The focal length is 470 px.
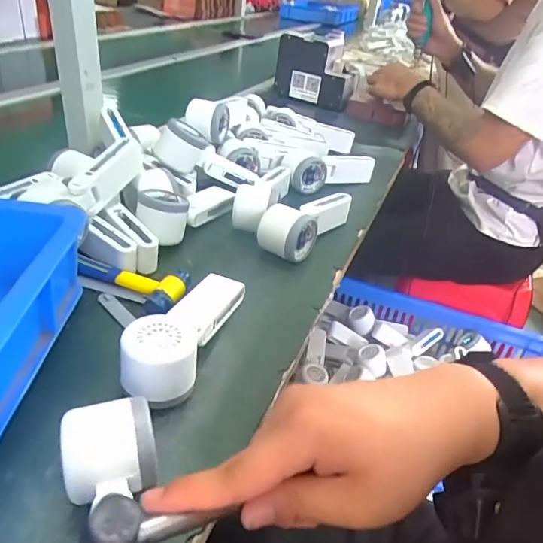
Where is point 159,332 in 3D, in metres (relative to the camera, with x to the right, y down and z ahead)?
(-0.088, 0.048, 0.368)

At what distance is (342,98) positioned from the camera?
113.8cm

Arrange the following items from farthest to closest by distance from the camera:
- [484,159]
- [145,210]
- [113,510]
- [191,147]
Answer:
[484,159]
[191,147]
[145,210]
[113,510]

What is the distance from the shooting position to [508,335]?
1.05 metres

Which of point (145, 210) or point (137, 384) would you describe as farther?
point (145, 210)

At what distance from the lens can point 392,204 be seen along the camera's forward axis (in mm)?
1232

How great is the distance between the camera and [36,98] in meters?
0.94

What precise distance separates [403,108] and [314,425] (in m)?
0.98

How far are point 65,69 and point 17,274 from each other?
0.34 m

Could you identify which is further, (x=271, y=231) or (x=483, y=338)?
(x=483, y=338)

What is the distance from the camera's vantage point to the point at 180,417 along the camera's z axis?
367 mm

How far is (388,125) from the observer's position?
1.09m

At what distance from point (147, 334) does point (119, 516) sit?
17.6cm

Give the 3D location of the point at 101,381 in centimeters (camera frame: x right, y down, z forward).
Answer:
(-13.8, 9.0, 38.3)

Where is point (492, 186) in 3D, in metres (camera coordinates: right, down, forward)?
(0.498, -0.190, 1.053)

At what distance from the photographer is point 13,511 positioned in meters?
0.30

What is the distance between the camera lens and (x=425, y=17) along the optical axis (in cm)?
103.3

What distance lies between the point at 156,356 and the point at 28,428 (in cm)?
10.8

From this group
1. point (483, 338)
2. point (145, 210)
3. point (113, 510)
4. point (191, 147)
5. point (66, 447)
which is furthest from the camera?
point (483, 338)

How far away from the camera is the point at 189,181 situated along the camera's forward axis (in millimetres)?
632

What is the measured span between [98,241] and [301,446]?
345 millimetres

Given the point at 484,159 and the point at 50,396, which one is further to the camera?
the point at 484,159

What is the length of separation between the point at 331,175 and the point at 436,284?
0.50 meters
